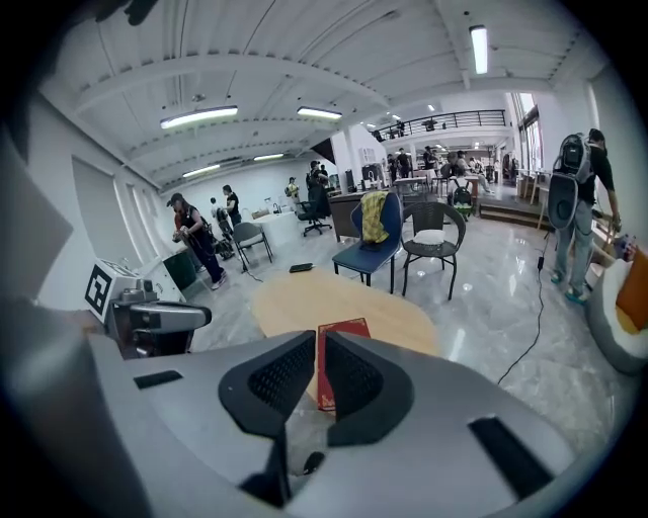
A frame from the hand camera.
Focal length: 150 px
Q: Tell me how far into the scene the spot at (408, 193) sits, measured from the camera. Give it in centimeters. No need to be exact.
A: Around 341 cm.
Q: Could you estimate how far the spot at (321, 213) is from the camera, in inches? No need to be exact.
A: It's roughly 123 in from the lens.
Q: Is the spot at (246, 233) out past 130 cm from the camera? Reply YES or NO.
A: YES
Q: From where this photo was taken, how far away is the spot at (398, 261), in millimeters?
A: Maybe 1654 mm.
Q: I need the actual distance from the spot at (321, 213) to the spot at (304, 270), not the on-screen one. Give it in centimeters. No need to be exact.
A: It's about 233 cm.
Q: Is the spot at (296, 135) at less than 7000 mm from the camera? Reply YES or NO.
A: YES
